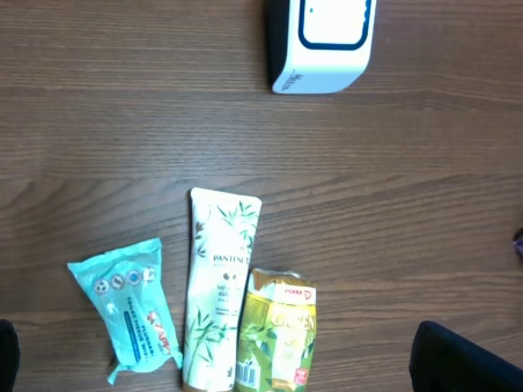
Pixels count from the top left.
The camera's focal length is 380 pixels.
The Euclidean distance from the gripper fingertips to the tube is 11.1in.
Distance from the claw tips to the teal packet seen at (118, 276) is estimated at 10.3in.
